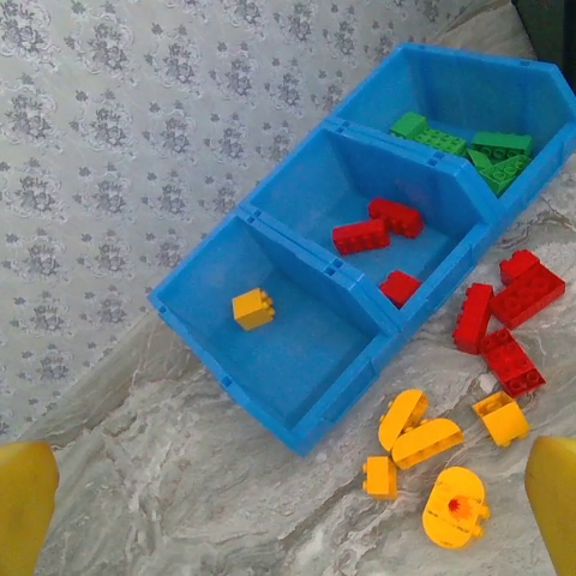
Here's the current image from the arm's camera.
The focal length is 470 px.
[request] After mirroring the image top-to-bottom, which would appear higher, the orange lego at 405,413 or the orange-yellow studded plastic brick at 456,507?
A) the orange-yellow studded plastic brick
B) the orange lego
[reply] A)
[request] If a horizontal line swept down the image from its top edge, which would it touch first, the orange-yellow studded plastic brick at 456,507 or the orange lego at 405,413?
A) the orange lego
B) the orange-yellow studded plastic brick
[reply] A)
